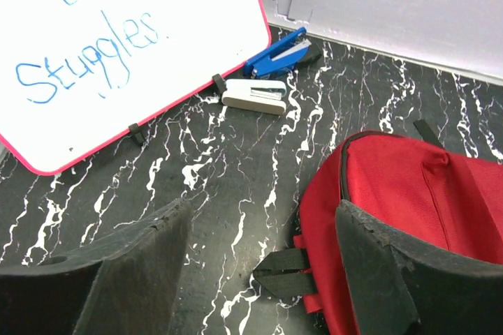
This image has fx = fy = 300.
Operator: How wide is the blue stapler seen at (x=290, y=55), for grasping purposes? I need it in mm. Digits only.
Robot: 54
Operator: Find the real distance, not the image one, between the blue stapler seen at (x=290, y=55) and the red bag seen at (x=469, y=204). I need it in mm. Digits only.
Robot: 365
